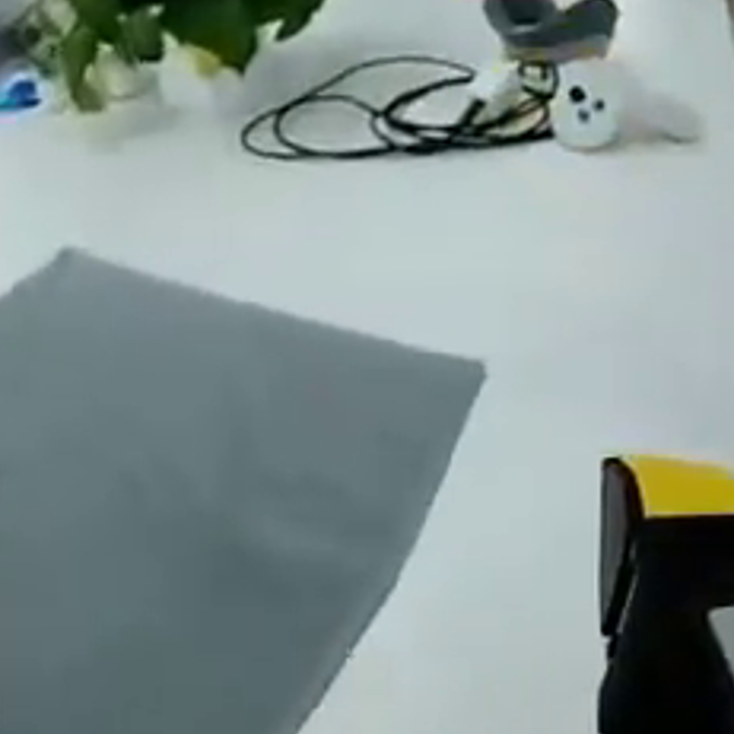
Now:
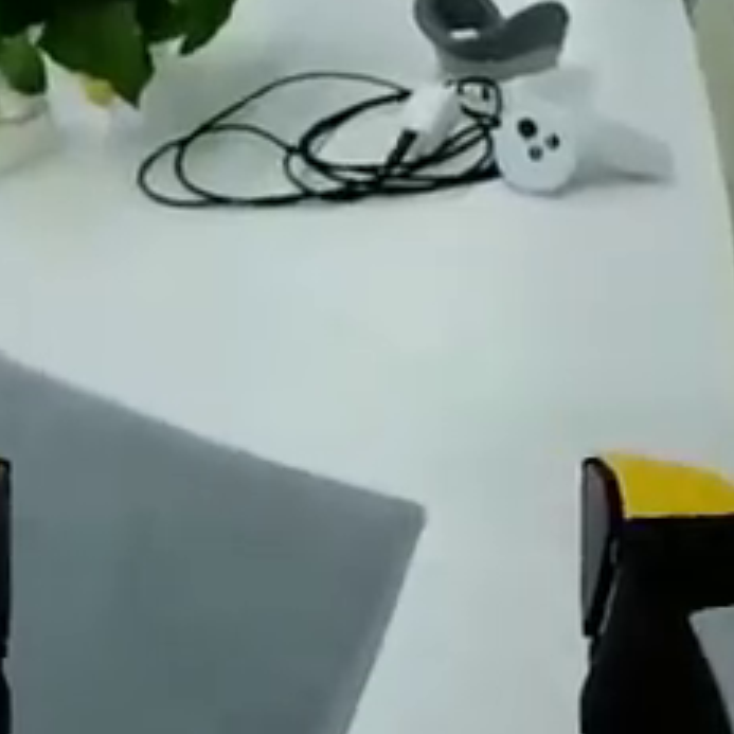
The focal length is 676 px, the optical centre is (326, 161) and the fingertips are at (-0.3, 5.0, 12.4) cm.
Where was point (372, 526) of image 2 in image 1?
[441, 381]
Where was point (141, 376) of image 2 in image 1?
[247, 279]
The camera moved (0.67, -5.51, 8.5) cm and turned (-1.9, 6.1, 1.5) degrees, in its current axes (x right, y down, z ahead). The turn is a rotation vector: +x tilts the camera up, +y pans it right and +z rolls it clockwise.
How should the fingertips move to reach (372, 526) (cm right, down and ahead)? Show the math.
In image 1: (441, 381)
Lens distortion: too large to triangulate
Estimated depth ≈ 26.4 cm
Right of the camera ≈ 2.0 cm
Down from the camera ≈ 16.0 cm
From the fingertips = (right, down, depth) - fingertips = (2.0, 16.0, 26.4) - (-0.3, 5.0, 12.4) = (2.3, 11.0, 14.0) cm
Is that point where the fingertips would close? no
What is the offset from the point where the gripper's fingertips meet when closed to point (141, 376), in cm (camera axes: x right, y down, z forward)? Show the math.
In image 1: (247, 279)
Lens distortion: too large to triangulate
Estimated depth ≈ 35.9 cm
Right of the camera ≈ -10.5 cm
Down from the camera ≈ 12.2 cm
From the fingertips = (right, down, depth) - fingertips = (-10.5, 12.2, 35.9) - (-0.3, 5.0, 12.4) = (-10.2, 7.2, 23.5) cm
Is that point where the fingertips would close? no
